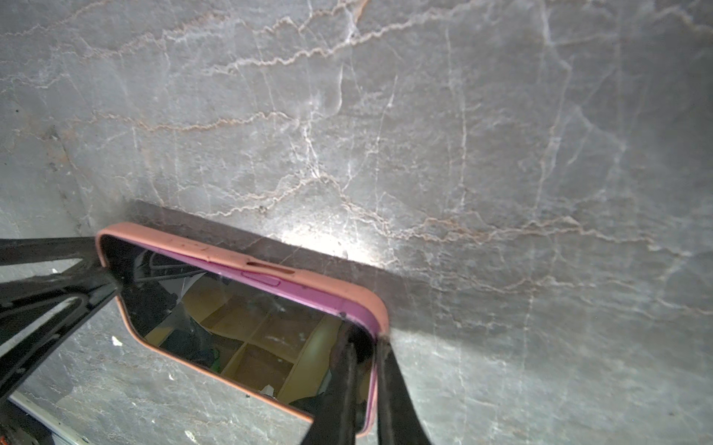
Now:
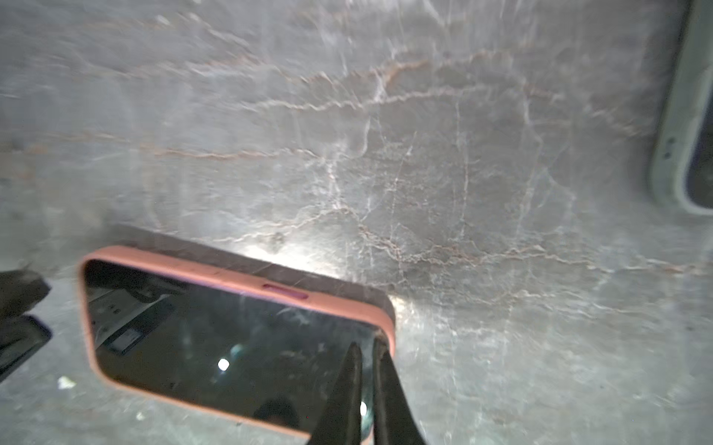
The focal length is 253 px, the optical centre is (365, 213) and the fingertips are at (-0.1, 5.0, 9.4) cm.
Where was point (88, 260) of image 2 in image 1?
[101, 235]
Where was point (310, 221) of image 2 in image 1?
[291, 193]
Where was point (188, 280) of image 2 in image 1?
[178, 256]
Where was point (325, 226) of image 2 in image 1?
[306, 197]
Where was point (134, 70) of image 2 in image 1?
[124, 47]
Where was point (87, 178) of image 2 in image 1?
[104, 158]
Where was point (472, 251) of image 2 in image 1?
[477, 225]
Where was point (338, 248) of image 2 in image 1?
[321, 222]
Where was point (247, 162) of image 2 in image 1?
[226, 132]
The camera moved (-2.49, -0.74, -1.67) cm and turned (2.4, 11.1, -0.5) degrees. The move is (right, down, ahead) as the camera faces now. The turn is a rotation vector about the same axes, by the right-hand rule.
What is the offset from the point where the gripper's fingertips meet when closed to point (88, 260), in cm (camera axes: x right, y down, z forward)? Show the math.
Match in image 1: (101, 235)
Lens distortion: small
With the camera's turn undone = (101, 235) rotated by (-2.4, -11.1, 0.5) degrees = (-32, 250)
Parallax in x = -32 - 88 = -120 px
Pixels from centre = -32 - 365 = -397 px
Depth = (focal length * move right - pixels from centre * move ahead) / parallax = (253 * (-2.49) - (-397) * (-1.67)) / (-120) = (-629.97 - 662.99) / (-120) = -1292.96 / (-120) = 10.8 cm
Right of the camera = (x - centre x) * depth / focal length = (88 - 365) * 10.8 / 253 = -11.8 cm
Down from the camera = (y - centre y) * depth / focal length = (260 - 213) * 10.8 / 253 = 2.0 cm
From the fingertips = (right, down, depth) - fingertips = (-11.8, 2.0, 10.8) - (-0.1, 5.0, 9.4) = (-11.7, -3.0, 1.4) cm
Is that point where the fingertips would close? no
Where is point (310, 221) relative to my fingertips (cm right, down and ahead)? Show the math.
Match in image 1: (291, 193)
Lens distortion: small
With the camera's turn undone = (291, 193) rotated by (-2.4, -11.1, 0.5) degrees = (234, 202)
Parallax in x = 234 - 310 = -76 px
Pixels from centre = 234 - 365 = -131 px
Depth = (focal length * move right - pixels from centre * move ahead) / parallax = (253 * (-2.49) - (-131) * (-1.67)) / (-76) = (-629.97 - 218.77) / (-76) = -848.74 / (-76) = 11.2 cm
Right of the camera = (x - centre x) * depth / focal length = (310 - 365) * 11.2 / 253 = -2.4 cm
Down from the camera = (y - centre y) * depth / focal length = (221 - 213) * 11.2 / 253 = 0.4 cm
From the fingertips = (right, down, depth) - fingertips = (-2.4, 0.4, 11.2) - (-0.1, 5.0, 9.4) = (-2.3, -4.6, 1.8) cm
Is that point where the fingertips would close? no
